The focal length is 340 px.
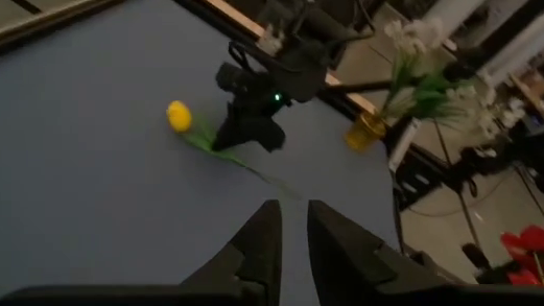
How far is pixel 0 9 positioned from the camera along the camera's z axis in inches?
66.28

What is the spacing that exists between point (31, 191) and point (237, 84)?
0.288 meters

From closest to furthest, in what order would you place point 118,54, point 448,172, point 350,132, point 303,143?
point 118,54, point 303,143, point 350,132, point 448,172

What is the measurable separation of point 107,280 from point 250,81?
0.318m

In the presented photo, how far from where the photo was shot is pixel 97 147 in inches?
17.60

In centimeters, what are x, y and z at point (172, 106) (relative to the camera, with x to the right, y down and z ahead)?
(-16.1, -7.6, 54.5)

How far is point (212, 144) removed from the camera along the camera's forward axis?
1.833ft

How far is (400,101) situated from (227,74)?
0.470m

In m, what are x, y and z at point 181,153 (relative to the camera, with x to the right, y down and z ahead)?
(-0.141, 0.000, 0.522)

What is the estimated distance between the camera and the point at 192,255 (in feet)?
1.381

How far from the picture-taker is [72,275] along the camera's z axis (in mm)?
334

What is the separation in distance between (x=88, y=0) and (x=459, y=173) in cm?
102.1

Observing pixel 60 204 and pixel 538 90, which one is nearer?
pixel 60 204

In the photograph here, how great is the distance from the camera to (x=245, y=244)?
0.237 ft

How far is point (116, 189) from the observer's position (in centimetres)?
42.2

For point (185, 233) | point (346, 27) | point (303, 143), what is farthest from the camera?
point (303, 143)

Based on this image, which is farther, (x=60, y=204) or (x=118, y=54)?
(x=118, y=54)

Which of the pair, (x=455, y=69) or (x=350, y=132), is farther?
(x=350, y=132)

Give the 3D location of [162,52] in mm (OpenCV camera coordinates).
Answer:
(-217, -198, 666)

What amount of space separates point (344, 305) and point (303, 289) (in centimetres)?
43.8

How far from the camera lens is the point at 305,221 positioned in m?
0.573

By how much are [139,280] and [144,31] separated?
1.674 ft

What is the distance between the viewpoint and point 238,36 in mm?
874
